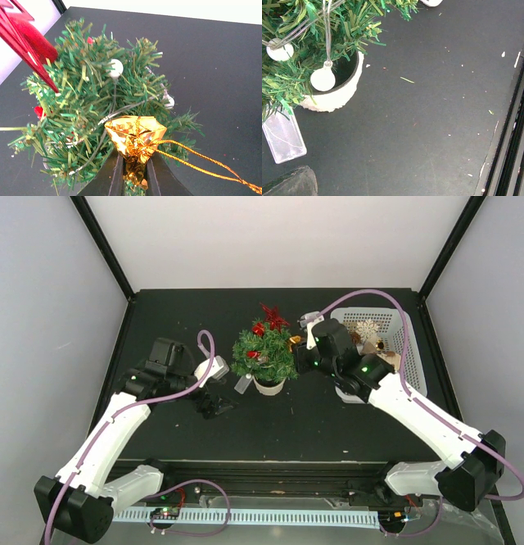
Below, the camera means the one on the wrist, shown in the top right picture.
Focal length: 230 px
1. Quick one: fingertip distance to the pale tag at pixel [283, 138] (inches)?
It measures 9.2 inches.
